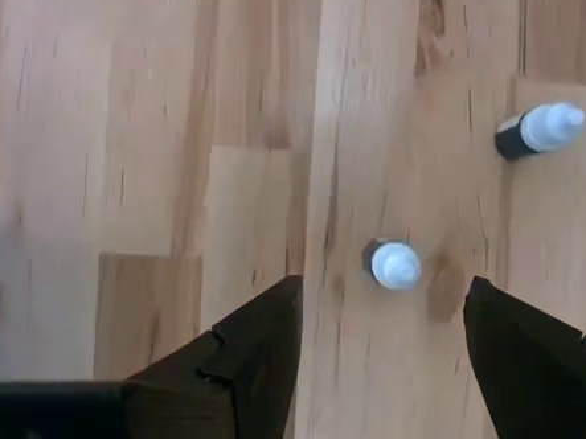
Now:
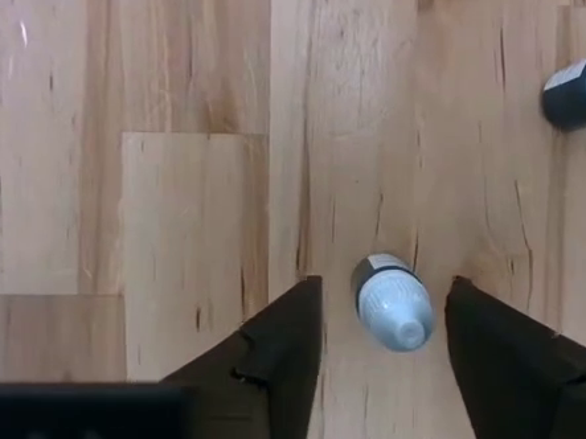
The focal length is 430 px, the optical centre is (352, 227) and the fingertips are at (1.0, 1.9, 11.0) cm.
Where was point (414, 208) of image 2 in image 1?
[408, 206]
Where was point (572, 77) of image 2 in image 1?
[513, 125]
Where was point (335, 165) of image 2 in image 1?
[355, 175]
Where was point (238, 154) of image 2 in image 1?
[289, 164]
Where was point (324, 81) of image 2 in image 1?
[351, 119]
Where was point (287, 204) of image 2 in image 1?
[321, 200]
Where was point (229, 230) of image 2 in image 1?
[280, 216]
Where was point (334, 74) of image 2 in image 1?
[357, 115]
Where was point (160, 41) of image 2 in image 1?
[241, 85]
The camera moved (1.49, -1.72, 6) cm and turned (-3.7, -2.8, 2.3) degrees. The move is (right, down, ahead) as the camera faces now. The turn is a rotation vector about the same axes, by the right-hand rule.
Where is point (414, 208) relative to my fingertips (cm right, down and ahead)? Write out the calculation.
In image 1: (408, 206)
Lens distortion: small
Without the rotation = (408, 206) rotated by (3.7, 2.8, -2.3) degrees = (428, 175)
Disparity in y = 175 − 208 = -33 px
Pixels from centre = 175 − 227 = -52 px
Depth = (focal length × move down − pixels from centre × move ahead) ÷ disparity = (430 × (-1.72) − (-52) × 6) ÷ (-33) = (-739.6 − (-312)) ÷ (-33) = -427.6 ÷ (-33) = 13.0 cm
Right of the camera = (x − centre x) × depth ÷ focal length = (414 − 352) × 13.0 ÷ 430 = 1.9 cm
Down from the camera = (y − centre y) × depth ÷ focal length = (208 − 227) × 13.0 ÷ 430 = -0.6 cm
From the fingertips = (right, down, depth) − fingertips = (1.9, -0.6, 13.0) − (1.0, 1.9, 11.0) = (0.9, -2.5, 2.0) cm
Between the fingers? no
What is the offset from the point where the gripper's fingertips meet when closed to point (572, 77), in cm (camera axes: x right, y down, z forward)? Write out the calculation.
In image 1: (513, 125)
Lens distortion: small
Without the rotation = (513, 125) rotated by (3.7, 2.8, -2.3) degrees = (536, 86)
Disparity in x = 536 − 572 = -36 px
Pixels from centre = 536 − 352 = 184 px
Depth = (focal length × move right − pixels from centre × move ahead) ÷ disparity = (430 × 1.49 − 184 × 6) ÷ (-36) = (640.7 − 1104) ÷ (-36) = -463.3 ÷ (-36) = 12.9 cm
Right of the camera = (x − centre x) × depth ÷ focal length = (572 − 352) × 12.9 ÷ 430 = 6.6 cm
Down from the camera = (y − centre y) × depth ÷ focal length = (77 − 227) × 12.9 ÷ 430 = -4.5 cm
From the fingertips = (right, down, depth) − fingertips = (6.6, -4.5, 12.9) − (1.0, 1.9, 11.0) = (5.6, -6.4, 1.9) cm
Between the fingers? no
